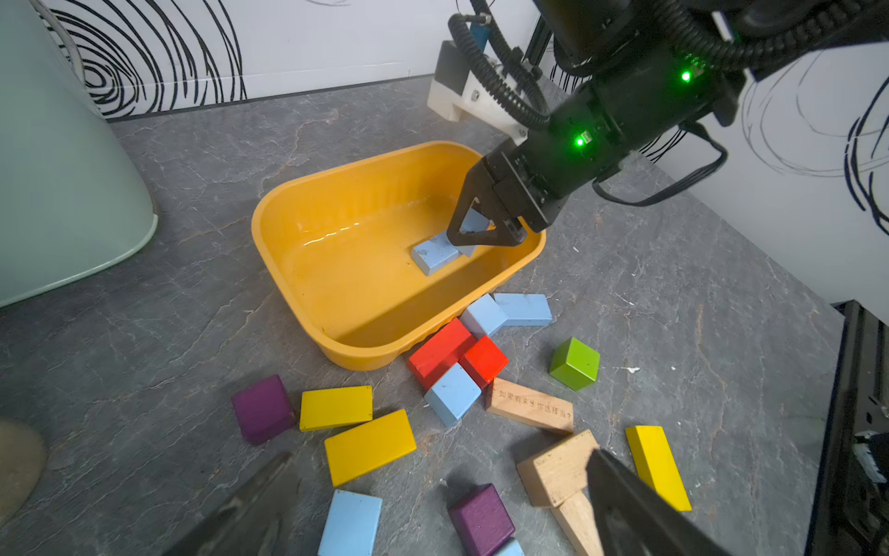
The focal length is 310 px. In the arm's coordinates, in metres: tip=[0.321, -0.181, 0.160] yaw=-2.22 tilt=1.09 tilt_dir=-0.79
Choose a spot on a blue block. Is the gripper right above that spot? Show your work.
Blue block: pixel (353, 516)
Spot straight below the gripper: (386, 486)
Gap right in the picture: about -0.021 m
Gap up in the picture: about -0.016 m
Picture right, in the arm's axes = (cos(yaw), sin(yaw)) = (cos(-2.22), sin(-2.22)) = (-0.605, -0.797)
Picture up, in the arm's axes = (-sin(yaw), cos(yaw)) = (0.797, -0.605)
Move = gap right * picture right + gap up * picture up = -0.021 * (-0.605, -0.797) + (-0.016) * (0.797, -0.605) = (0.000, 0.026) m
Goal = tip + move = (0.321, -0.181) + (0.000, 0.026) = (0.321, -0.155) m
Distance to move = sqrt(0.000^2 + 0.026^2) = 0.026 m
Lined up (within 0.02 m)? 0.026 >= 0.02, so no
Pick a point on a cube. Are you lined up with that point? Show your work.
Cube: pixel (264, 412)
Spot straight below the gripper: (386, 486)
Gap right in the picture: about -0.085 m
Gap up in the picture: about 0.036 m
Picture right, in the arm's axes = (cos(yaw), sin(yaw)) = (cos(-2.22), sin(-2.22)) = (-0.605, -0.797)
Picture up, in the arm's axes = (-sin(yaw), cos(yaw)) = (0.797, -0.605)
Move = gap right * picture right + gap up * picture up = -0.085 * (-0.605, -0.797) + 0.036 * (0.797, -0.605) = (0.080, 0.046) m
Goal = tip + move = (0.321, -0.181) + (0.080, 0.046) = (0.401, -0.135) m
Distance to move = sqrt(0.080^2 + 0.046^2) = 0.092 m
Lined up (within 0.02 m)? 0.092 >= 0.02, so no
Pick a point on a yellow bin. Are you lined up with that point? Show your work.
Yellow bin: pixel (341, 223)
Spot straight below the gripper: (386, 486)
Gap right in the picture: about -0.068 m
Gap up in the picture: about 0.213 m
Picture right, in the arm's axes = (cos(yaw), sin(yaw)) = (cos(-2.22), sin(-2.22)) = (-0.605, -0.797)
Picture up, in the arm's axes = (-sin(yaw), cos(yaw)) = (0.797, -0.605)
Move = gap right * picture right + gap up * picture up = -0.068 * (-0.605, -0.797) + 0.213 * (0.797, -0.605) = (0.211, -0.075) m
Goal = tip + move = (0.321, -0.181) + (0.211, -0.075) = (0.532, -0.256) m
Distance to move = sqrt(0.211^2 + (-0.075)^2) = 0.224 m
Lined up (within 0.02 m)? 0.224 >= 0.02, so no
